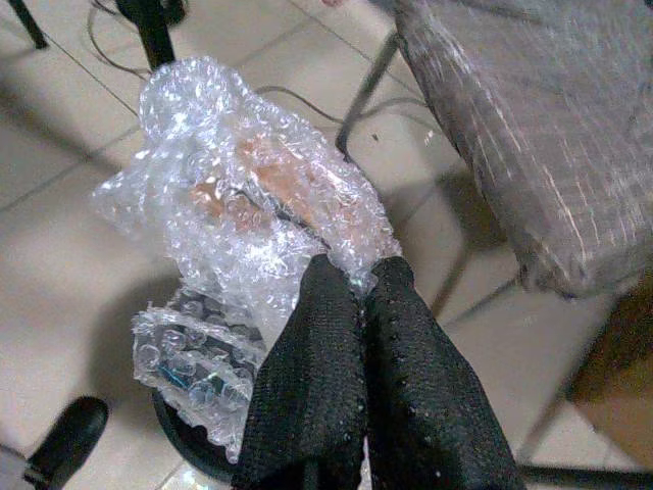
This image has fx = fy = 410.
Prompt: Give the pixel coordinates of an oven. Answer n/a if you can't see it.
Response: n/a

